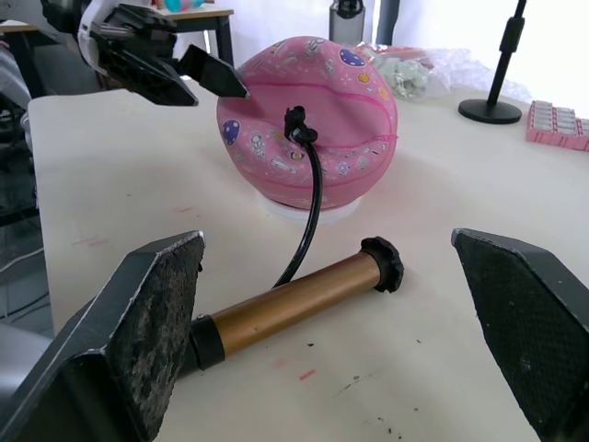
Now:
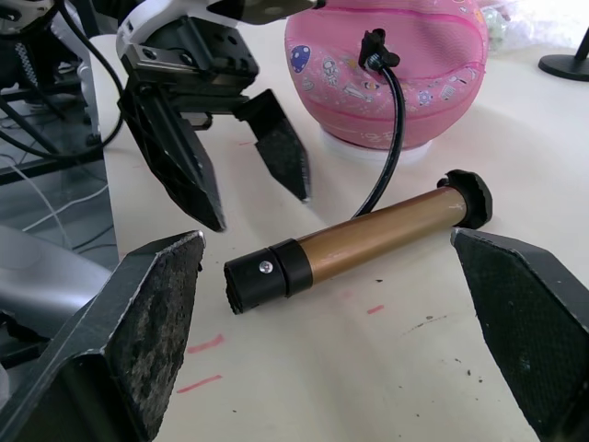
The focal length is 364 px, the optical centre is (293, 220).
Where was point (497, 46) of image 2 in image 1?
[421, 94]
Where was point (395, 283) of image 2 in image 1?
[326, 345]
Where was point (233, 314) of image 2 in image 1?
hidden
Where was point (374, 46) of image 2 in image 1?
[295, 122]
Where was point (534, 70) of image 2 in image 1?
[454, 115]
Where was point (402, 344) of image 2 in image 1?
[332, 408]
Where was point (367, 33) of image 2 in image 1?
[288, 110]
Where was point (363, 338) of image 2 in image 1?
[296, 405]
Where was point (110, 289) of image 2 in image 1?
on the gripper
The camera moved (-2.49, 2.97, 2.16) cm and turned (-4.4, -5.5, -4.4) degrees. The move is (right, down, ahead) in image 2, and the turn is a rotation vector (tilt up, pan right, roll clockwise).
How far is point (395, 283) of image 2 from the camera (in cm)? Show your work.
Match in image 1: (326, 345)
Lens distortion: small
With the camera's turn undone = (326, 345) rotated by (4.4, 5.5, 4.4) degrees = (352, 319)
Parallax in x = 352 - 395 = -43 px
Pixels from centre = 352 - 293 = 59 px
Depth = (focal length * move right - pixels from centre * move ahead) / parallax = (364 * (-2.49) - 59 * 2.16) / (-43) = (-906.36 - 127.44) / (-43) = -1033.8 / (-43) = 24.0 cm
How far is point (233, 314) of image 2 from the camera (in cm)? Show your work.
Match in image 1: hidden, so can't triangulate
Depth ≈ 22.4 cm
